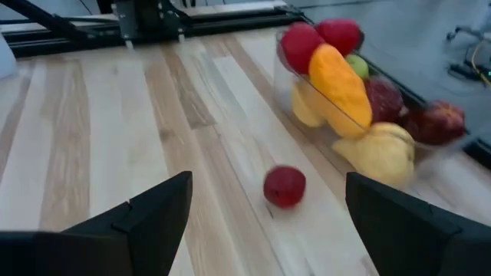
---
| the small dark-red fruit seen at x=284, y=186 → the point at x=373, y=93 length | 171mm. |
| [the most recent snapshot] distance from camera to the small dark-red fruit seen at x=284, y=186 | 255mm. |
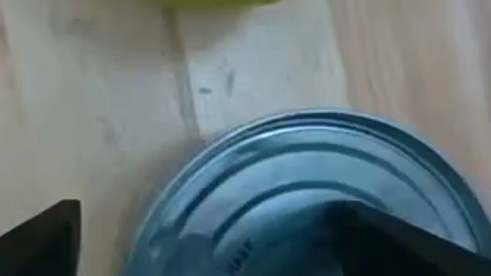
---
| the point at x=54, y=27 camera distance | 110mm. |
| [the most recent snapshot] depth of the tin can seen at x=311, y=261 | 112mm. |
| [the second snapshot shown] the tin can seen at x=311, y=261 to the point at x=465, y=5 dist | 83mm. |
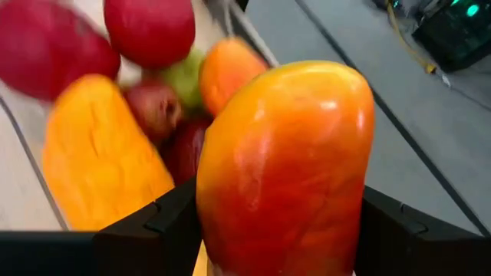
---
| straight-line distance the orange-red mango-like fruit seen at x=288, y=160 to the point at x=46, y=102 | 158mm. |
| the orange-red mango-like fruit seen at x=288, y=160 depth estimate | 67mm. |
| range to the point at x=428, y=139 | 1713mm. |
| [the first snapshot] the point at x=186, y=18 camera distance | 563mm. |
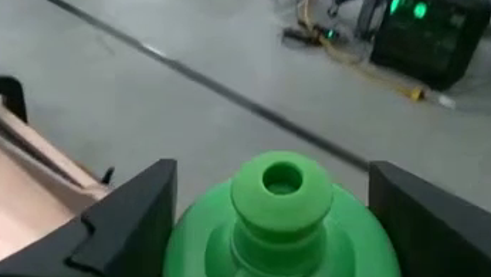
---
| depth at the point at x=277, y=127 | 2185mm. |
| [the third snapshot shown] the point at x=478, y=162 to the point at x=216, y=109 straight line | 2324mm. |
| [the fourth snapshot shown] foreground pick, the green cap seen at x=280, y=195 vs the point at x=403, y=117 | The green cap seen at x=280, y=195. |
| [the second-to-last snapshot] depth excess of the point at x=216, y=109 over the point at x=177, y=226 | 104mm. |
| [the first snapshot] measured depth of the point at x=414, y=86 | 451mm. |
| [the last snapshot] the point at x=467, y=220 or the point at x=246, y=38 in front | The point at x=467, y=220. |
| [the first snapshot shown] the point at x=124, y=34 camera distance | 499mm. |
